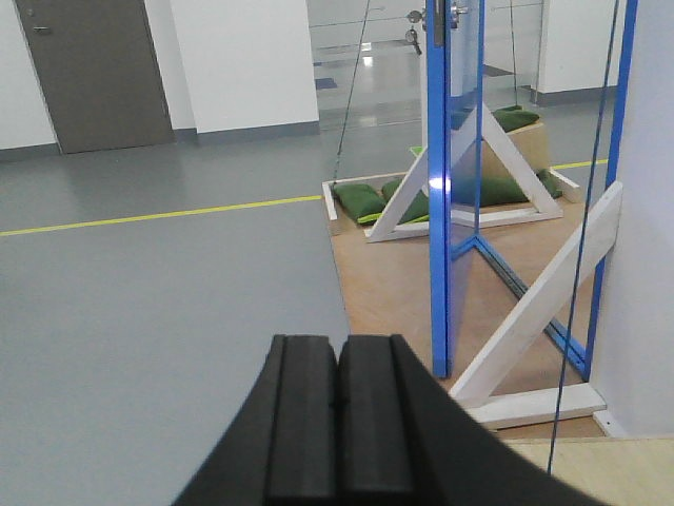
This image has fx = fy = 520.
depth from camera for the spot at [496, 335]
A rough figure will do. 4 feet.
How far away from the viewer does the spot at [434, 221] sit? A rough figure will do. 4 feet.
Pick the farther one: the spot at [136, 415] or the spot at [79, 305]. The spot at [79, 305].
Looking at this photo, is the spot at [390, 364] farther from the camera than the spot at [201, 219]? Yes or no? No.
